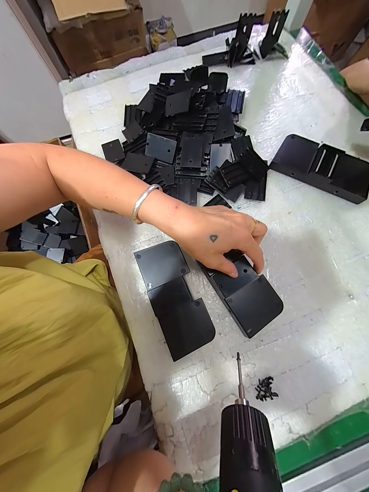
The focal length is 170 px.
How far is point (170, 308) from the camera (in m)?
0.25
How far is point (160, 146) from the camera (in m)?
0.31
